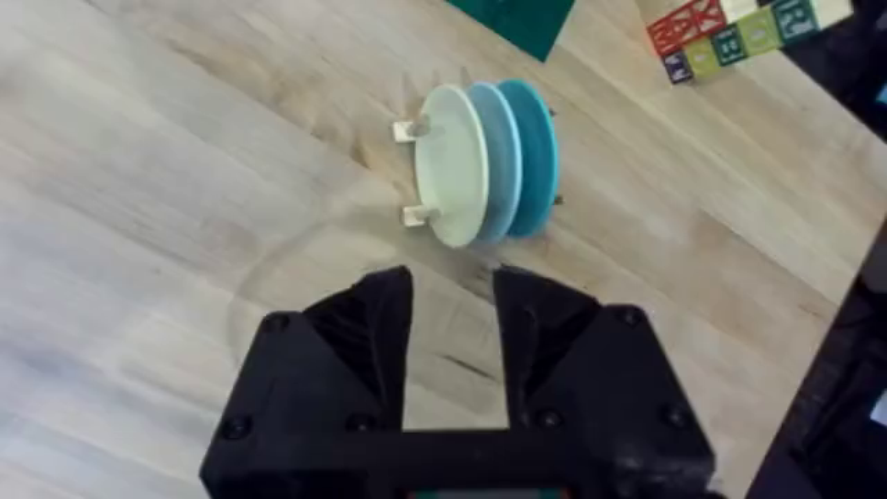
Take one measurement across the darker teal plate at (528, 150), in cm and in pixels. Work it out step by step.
Real span ~ 9.9 cm
Edge pixels: (523, 82), (536, 232)
Apparent span = sqrt((536 - 523)**2 + (232 - 82)**2) = 151 px
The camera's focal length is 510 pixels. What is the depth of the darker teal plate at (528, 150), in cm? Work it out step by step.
Depth = focal length * real span / apparent span = 510 * 9.9 / 151 = 33.4 cm
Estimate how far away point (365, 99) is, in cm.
40.5
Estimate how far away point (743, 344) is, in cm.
51.5
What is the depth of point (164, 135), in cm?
37.1
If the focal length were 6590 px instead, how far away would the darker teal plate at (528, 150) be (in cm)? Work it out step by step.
Depth = focal length * real span / apparent span = 6590 * 9.9 / 151 = 432.1 cm
